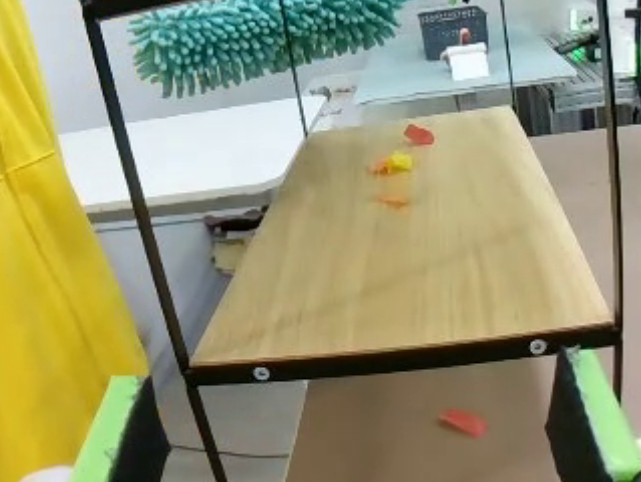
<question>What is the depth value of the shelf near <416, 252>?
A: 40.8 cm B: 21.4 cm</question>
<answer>A</answer>
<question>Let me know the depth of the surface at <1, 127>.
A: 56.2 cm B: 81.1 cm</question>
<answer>A</answer>
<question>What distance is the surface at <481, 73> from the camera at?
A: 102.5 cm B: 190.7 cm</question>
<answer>B</answer>
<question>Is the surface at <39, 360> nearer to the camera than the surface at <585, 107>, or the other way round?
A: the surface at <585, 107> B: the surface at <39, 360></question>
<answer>B</answer>
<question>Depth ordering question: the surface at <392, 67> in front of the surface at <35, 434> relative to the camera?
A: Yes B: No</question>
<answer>B</answer>
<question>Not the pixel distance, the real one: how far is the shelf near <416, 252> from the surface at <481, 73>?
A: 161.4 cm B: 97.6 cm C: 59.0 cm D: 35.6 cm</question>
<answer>A</answer>
